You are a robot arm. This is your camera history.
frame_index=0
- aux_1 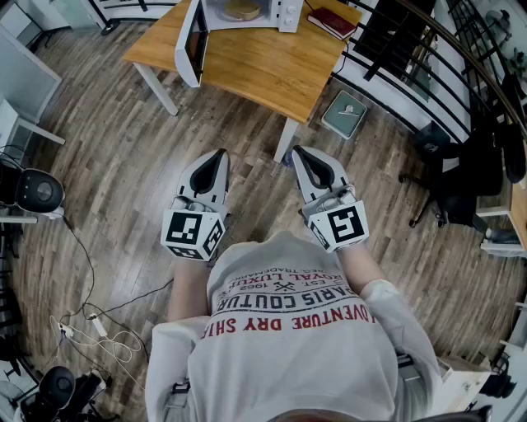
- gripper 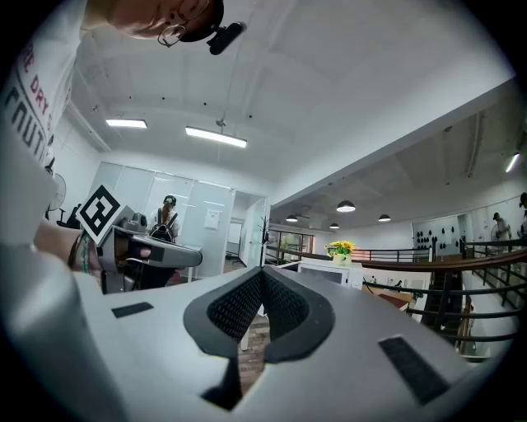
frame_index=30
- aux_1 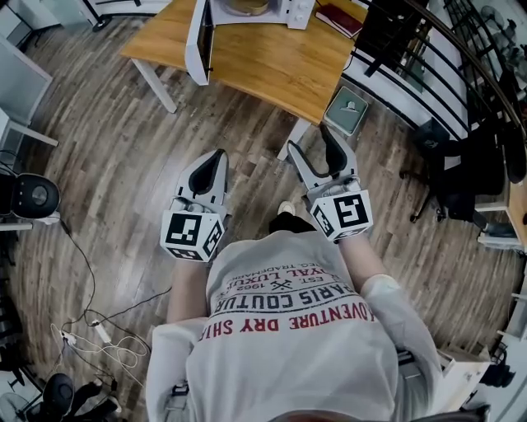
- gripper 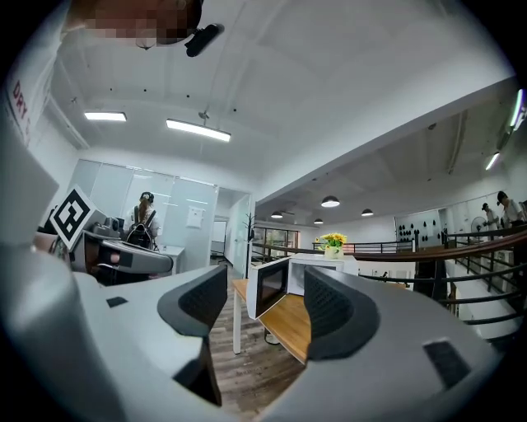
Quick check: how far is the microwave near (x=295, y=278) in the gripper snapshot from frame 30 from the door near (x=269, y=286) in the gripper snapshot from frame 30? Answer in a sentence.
The straight-line distance between the microwave near (x=295, y=278) in the gripper snapshot from frame 30 and the door near (x=269, y=286) in the gripper snapshot from frame 30 is 1.0 feet.

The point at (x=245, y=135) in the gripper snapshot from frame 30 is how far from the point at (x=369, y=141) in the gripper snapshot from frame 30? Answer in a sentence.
The straight-line distance between the point at (x=369, y=141) in the gripper snapshot from frame 30 and the point at (x=245, y=135) in the gripper snapshot from frame 30 is 8.8 feet.

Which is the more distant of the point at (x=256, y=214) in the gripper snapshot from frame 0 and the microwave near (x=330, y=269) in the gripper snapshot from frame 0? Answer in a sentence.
From the camera's viewpoint, the farther of the point at (x=256, y=214) in the gripper snapshot from frame 0 and the microwave near (x=330, y=269) in the gripper snapshot from frame 0 is the point at (x=256, y=214) in the gripper snapshot from frame 0.

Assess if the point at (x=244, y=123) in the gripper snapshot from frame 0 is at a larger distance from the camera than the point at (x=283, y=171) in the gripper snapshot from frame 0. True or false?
false

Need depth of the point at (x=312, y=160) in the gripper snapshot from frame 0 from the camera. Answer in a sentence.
The point at (x=312, y=160) in the gripper snapshot from frame 0 lies at roughly 6.9 feet from the camera.

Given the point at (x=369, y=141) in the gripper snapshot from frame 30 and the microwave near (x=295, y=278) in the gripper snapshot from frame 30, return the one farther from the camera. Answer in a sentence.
Measured from the camera, the farther of the point at (x=369, y=141) in the gripper snapshot from frame 30 and the microwave near (x=295, y=278) in the gripper snapshot from frame 30 is the point at (x=369, y=141) in the gripper snapshot from frame 30.

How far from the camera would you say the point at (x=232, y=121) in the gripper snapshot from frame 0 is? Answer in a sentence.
The estimated depth of the point at (x=232, y=121) in the gripper snapshot from frame 0 from the camera is 8.3 feet.

